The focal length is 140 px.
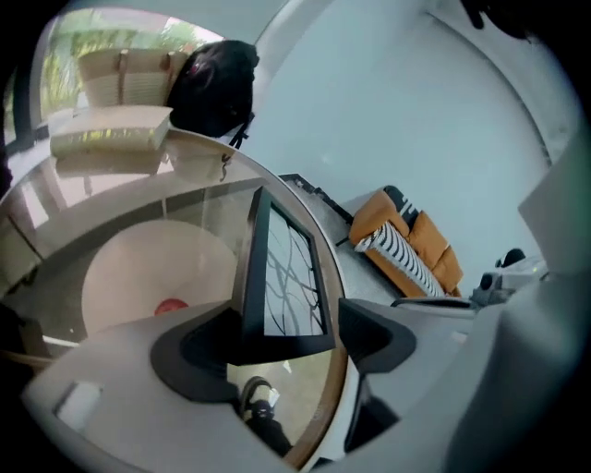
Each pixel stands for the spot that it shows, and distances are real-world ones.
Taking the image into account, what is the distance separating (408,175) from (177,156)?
5.609 ft

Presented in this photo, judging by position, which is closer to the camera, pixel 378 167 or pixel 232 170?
pixel 232 170

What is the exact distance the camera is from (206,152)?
276 millimetres

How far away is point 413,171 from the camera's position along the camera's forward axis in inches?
42.23

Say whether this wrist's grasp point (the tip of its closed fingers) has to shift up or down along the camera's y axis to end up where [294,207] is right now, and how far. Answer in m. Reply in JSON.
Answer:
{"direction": "up", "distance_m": 0.108}

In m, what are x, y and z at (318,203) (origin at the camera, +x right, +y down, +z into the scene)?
(0.254, -0.339, 1.531)

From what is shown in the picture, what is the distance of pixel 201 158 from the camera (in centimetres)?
27.3

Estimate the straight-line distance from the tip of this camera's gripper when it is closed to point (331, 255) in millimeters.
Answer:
96

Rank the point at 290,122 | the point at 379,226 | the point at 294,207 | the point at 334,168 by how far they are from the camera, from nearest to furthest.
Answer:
the point at 294,207, the point at 290,122, the point at 379,226, the point at 334,168

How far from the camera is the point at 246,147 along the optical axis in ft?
2.15

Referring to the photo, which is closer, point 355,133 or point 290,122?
point 290,122

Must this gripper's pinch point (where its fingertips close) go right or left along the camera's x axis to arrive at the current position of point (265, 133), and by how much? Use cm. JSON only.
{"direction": "left", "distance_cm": 17.7}

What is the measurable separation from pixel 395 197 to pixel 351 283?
975mm

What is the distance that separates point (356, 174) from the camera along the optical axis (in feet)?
4.45

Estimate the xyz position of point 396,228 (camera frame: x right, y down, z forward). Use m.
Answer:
(0.946, -0.048, 1.137)

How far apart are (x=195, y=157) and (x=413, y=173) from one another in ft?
5.53

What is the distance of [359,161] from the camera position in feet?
4.19

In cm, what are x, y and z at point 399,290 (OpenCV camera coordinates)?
(110.5, 60.5, 122.1)

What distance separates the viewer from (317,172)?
151.8 cm

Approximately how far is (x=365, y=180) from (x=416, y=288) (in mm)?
1168

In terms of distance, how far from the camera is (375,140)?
3.648ft

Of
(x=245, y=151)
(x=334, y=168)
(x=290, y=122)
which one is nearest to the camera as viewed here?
(x=245, y=151)

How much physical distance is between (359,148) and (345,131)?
22.1 centimetres

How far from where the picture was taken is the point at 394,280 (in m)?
1.00

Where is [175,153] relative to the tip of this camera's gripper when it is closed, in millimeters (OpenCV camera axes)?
(-286, -240, 128)

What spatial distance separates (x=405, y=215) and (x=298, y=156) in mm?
1227

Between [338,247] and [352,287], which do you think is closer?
[352,287]
